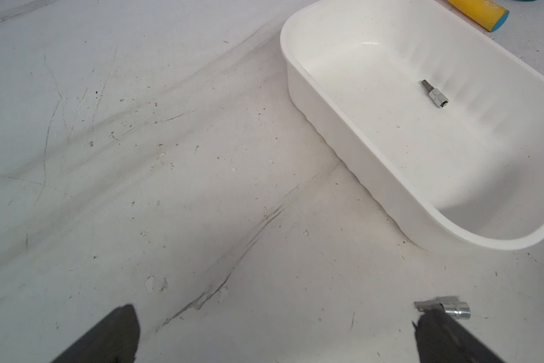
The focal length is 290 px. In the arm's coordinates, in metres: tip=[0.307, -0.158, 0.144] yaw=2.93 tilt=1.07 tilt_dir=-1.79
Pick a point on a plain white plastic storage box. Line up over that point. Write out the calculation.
Plain white plastic storage box: at (480, 170)
Spot straight below the gripper: (279, 350)
Error right in the picture ≈ 0.184 m
Error up in the picture ≈ 0.130 m
Picture right, in the arm's axes = (cos(yaw), sin(yaw)) = (cos(2.93), sin(2.93)) = (-0.978, 0.210)
Picture up, in the arm's axes = (-sin(yaw), cos(yaw)) = (-0.210, -0.978)
Move = error right × picture right + error up × picture up = 0.184 × (-0.978, 0.210) + 0.130 × (-0.210, -0.978) = (-0.207, -0.088) m
New position = tip + move = (0.307, -0.158) + (-0.207, -0.088) = (0.100, -0.246) m
Length of the move = √((-0.207)² + (-0.088)²) = 0.225 m
Lined up before moving (within 0.02 m)? 0.225 ≥ 0.02, so no
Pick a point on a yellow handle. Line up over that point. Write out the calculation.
Yellow handle: at (477, 6)
Spot straight below the gripper: (279, 350)
Error right in the picture ≈ 0.246 m
Error up in the picture ≈ 0.336 m
Picture right, in the arm's axes = (cos(yaw), sin(yaw)) = (cos(2.93), sin(2.93)) = (-0.978, 0.210)
Picture up, in the arm's axes = (-sin(yaw), cos(yaw)) = (-0.210, -0.978)
Move = error right × picture right + error up × picture up = 0.246 × (-0.978, 0.210) + 0.336 × (-0.210, -0.978) = (-0.311, -0.277) m
New position = tip + move = (0.307, -0.158) + (-0.311, -0.277) = (-0.004, -0.435) m
Length of the move = √((-0.311)² + (-0.277)²) = 0.416 m
Lined up before moving (within 0.02 m)? 0.416 ≥ 0.02, so no
